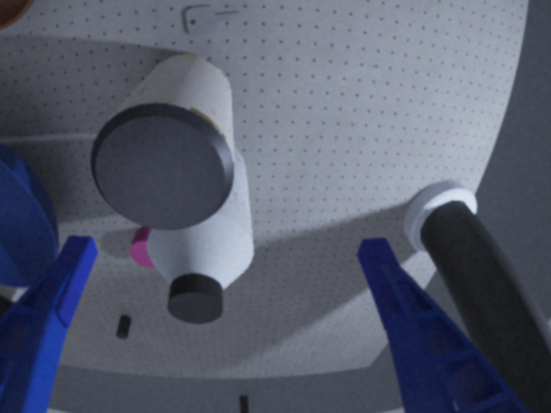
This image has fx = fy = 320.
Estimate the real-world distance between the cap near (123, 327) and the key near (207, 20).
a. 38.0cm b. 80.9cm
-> a
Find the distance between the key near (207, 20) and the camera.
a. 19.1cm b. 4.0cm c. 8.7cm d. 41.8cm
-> a
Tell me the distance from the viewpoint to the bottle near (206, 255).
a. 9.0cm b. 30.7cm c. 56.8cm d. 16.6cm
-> d
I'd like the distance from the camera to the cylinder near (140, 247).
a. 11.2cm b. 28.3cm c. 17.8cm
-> b
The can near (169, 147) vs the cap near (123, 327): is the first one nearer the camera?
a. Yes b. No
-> a
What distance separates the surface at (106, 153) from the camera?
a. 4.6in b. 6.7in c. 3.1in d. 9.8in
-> a
